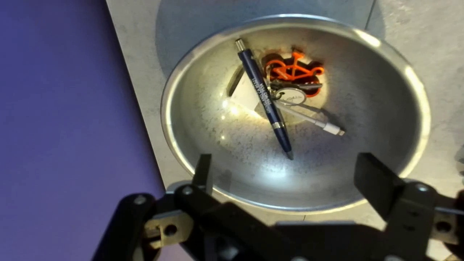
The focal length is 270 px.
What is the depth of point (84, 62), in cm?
25.0
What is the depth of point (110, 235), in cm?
8.8
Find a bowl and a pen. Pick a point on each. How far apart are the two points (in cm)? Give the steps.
Bowl: pixel (371, 100), depth ≈ 22.3 cm
Pen: pixel (245, 55), depth ≈ 21.6 cm
Difference across the image ≈ 11.2 cm
Depth difference = 22.3 − 21.6 = 0.7 cm
Total distance = √(difference across the image² + depth difference²) = √(11.2² + 0.7²) = 11.2 cm
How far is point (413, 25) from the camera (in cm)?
20.2
